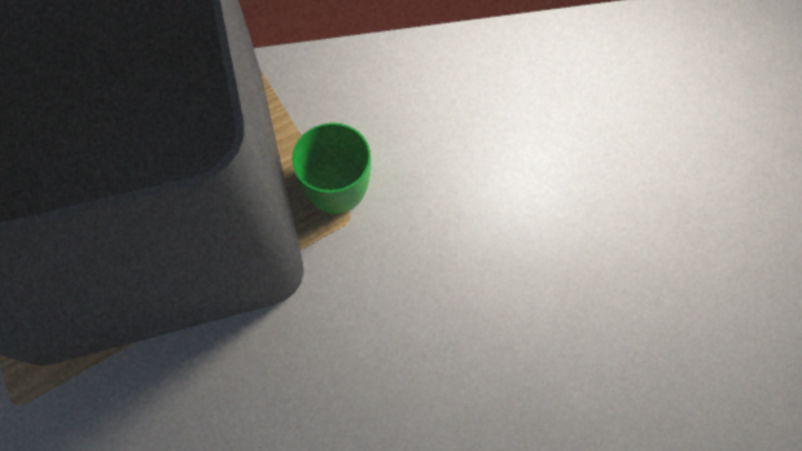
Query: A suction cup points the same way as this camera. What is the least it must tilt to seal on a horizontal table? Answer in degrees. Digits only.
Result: 21
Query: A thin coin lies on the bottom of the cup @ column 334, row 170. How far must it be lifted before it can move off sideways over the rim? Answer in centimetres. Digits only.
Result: 6.9
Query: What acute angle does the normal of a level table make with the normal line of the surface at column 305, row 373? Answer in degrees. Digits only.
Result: 0
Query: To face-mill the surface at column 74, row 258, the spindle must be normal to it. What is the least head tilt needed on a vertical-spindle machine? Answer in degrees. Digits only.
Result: 90
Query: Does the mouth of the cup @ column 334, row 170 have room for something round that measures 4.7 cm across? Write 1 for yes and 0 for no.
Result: 1
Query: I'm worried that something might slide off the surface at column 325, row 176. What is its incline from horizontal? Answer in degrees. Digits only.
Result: 0
